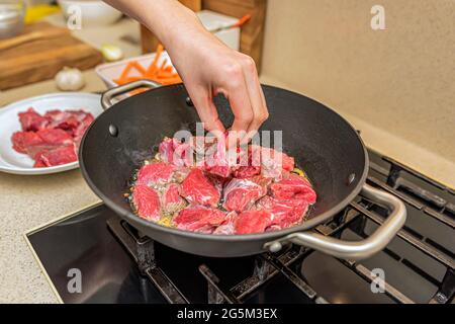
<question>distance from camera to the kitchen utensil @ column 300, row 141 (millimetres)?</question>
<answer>767 mm.</answer>
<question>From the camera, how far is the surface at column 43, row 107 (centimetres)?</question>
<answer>89 cm.</answer>
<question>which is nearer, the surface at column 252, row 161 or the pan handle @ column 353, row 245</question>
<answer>The pan handle @ column 353, row 245.</answer>
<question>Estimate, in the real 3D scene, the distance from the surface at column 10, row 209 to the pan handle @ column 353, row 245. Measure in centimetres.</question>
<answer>41 cm.</answer>
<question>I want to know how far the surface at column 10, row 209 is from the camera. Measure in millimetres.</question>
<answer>722 mm.</answer>
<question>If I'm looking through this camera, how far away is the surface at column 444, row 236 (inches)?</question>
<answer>28 in.</answer>
